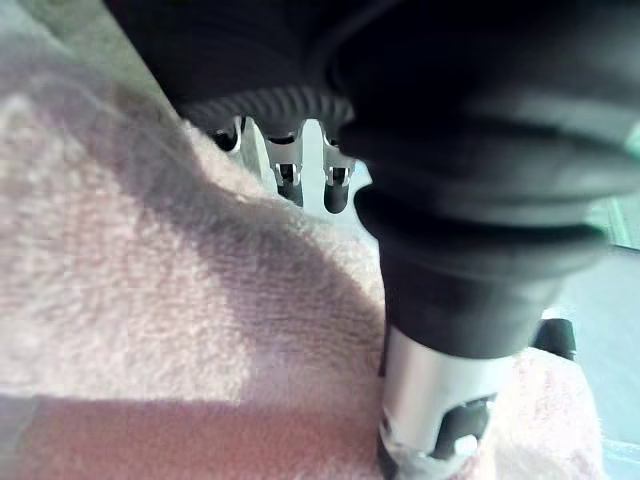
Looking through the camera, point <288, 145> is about 5 inches away.
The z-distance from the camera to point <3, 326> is 4 inches.
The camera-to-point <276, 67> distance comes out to 3 inches.
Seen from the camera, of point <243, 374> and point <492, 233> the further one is point <243, 374>.
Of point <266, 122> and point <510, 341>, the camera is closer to point <510, 341>.
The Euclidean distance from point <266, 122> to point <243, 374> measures 4 inches.
